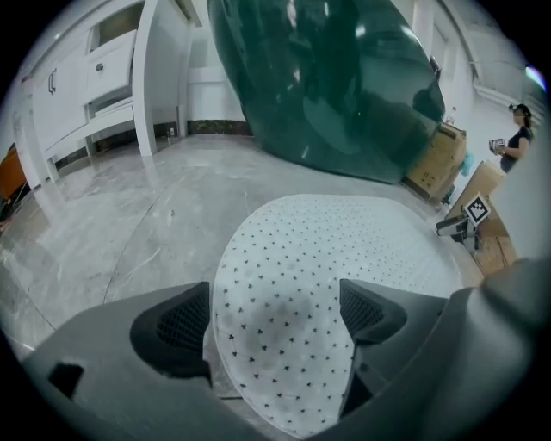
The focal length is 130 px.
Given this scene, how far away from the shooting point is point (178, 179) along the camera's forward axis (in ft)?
0.806

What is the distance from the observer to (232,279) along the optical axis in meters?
0.119

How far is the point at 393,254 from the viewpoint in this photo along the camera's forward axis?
17.7cm

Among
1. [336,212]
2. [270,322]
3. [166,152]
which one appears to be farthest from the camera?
[166,152]

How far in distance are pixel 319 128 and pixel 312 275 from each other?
36.6 centimetres

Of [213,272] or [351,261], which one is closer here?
[213,272]

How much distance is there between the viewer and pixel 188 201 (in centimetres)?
19.8

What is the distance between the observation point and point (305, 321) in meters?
0.099

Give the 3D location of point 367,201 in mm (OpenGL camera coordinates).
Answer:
(247, 49, -308)

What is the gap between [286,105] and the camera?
0.923ft

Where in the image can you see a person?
(518, 139)

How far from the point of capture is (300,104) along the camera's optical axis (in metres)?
0.265

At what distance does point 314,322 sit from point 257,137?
0.545m

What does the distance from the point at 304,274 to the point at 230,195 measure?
0.180 m

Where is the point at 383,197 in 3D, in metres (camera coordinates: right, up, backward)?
(0.385, 0.080, -0.384)

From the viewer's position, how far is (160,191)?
0.205 meters

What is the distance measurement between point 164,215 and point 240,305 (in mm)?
176

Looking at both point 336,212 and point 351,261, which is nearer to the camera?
point 351,261
